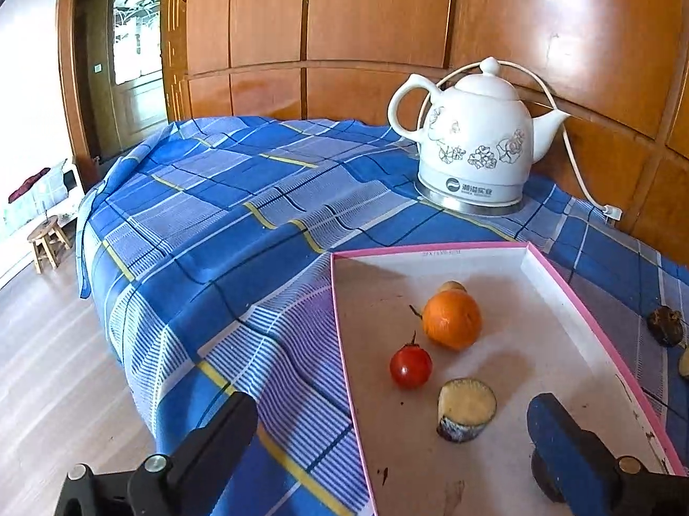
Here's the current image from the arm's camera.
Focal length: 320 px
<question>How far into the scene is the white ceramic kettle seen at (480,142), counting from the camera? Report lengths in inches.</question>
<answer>About 12.8in.</answer>
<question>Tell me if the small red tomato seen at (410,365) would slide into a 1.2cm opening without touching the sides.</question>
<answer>No.</answer>
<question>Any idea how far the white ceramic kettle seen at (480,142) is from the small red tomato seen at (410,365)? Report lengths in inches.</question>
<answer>Around 10.7in.</answer>
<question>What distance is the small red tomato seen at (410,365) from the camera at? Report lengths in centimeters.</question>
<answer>It's about 18.7cm away.</answer>
